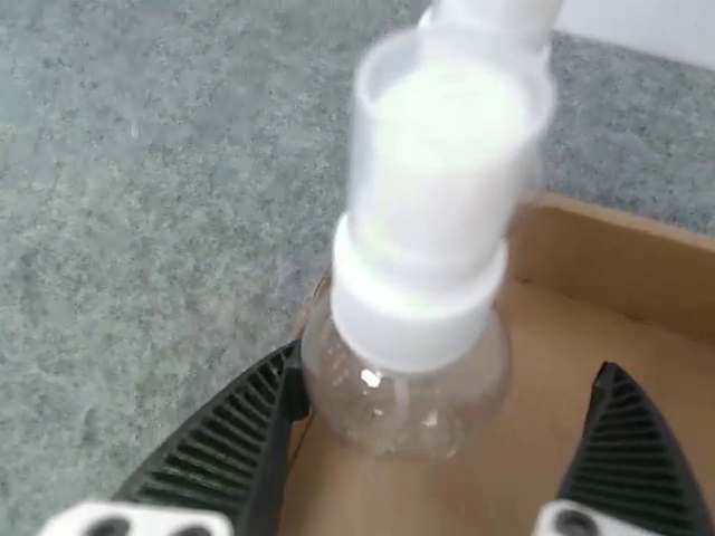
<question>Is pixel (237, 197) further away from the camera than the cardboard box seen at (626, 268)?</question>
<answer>Yes</answer>
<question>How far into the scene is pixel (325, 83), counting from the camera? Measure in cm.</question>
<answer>30.5 centimeters</answer>
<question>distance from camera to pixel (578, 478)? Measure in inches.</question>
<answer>3.2 inches</answer>
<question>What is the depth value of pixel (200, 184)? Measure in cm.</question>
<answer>28.3 centimeters</answer>
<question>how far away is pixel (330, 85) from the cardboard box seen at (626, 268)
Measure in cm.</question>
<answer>19.2 centimeters</answer>
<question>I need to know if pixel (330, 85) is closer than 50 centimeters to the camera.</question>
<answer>Yes</answer>
